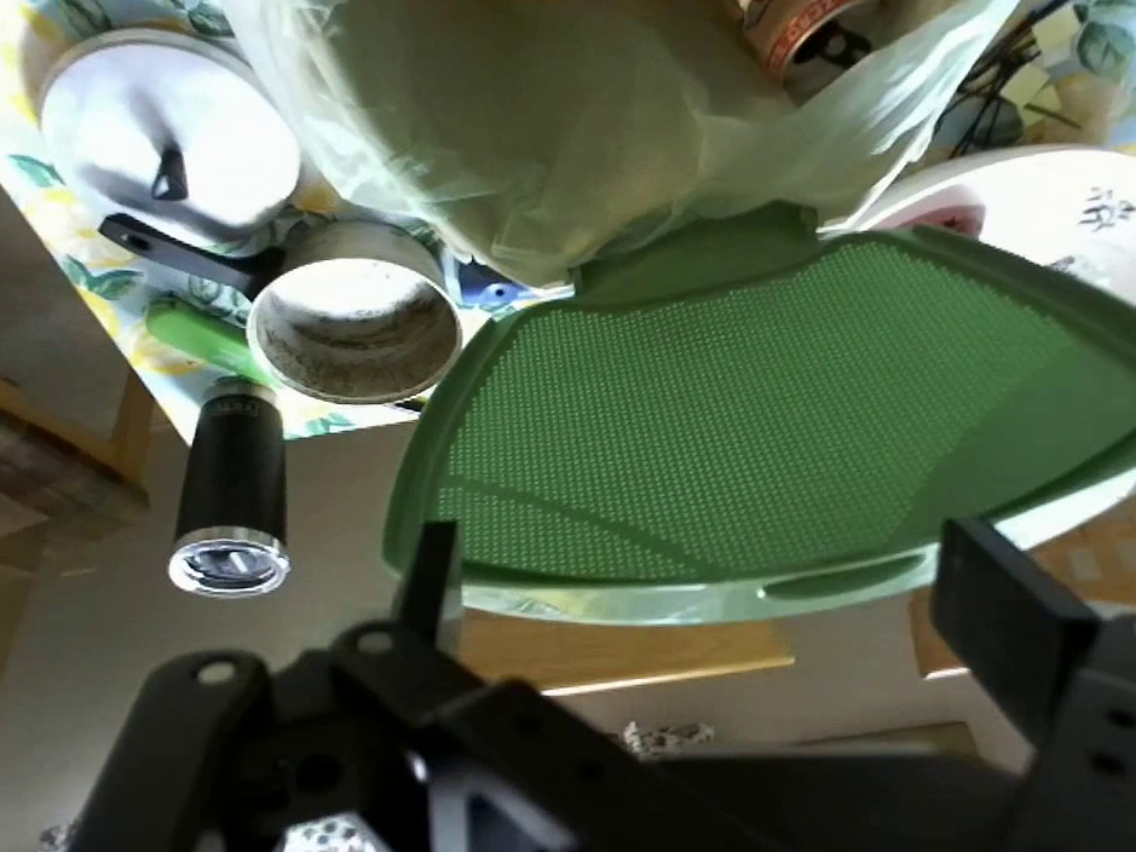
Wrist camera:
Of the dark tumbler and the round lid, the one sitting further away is the dark tumbler.
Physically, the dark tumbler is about 0.18 m in length.
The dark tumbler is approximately 0.08 m in width.
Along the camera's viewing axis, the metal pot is 0.77 m out.
